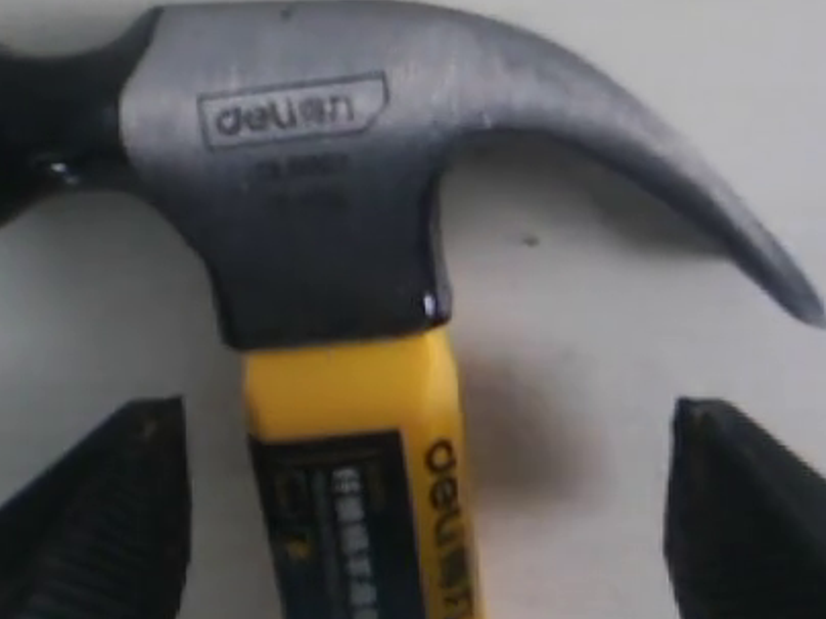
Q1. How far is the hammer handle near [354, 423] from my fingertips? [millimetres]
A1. roughly 21 mm

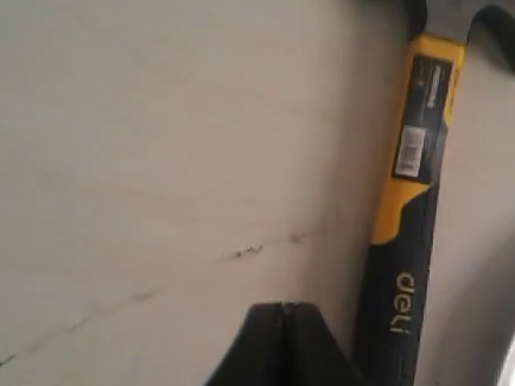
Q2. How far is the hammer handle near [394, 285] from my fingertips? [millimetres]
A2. roughly 145 mm

